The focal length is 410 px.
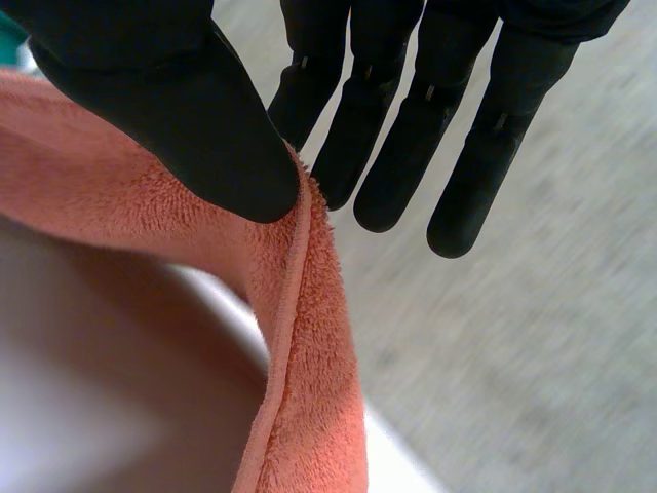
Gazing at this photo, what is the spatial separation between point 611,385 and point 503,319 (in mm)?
143

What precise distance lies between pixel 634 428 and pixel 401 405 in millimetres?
279

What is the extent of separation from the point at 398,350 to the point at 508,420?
6.54 inches

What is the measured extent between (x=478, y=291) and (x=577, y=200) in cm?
17.7

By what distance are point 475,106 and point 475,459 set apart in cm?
49.9

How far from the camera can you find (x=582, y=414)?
1.645 feet

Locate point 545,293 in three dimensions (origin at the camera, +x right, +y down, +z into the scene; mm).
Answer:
(294, 67, 536)

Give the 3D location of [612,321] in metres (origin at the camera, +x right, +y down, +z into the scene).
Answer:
(0.363, 0.099, 0.506)

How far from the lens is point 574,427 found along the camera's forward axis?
0.50 metres

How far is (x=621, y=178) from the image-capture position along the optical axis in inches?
20.70

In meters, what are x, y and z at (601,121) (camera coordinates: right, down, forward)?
(0.375, -0.165, 0.544)

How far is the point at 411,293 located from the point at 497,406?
0.19m

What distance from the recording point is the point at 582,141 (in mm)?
548

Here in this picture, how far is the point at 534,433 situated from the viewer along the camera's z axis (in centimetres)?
51.6

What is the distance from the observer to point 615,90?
0.54 m

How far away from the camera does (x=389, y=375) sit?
587mm

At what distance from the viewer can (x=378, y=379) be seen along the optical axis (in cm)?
59.2

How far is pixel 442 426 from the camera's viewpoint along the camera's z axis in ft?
1.81
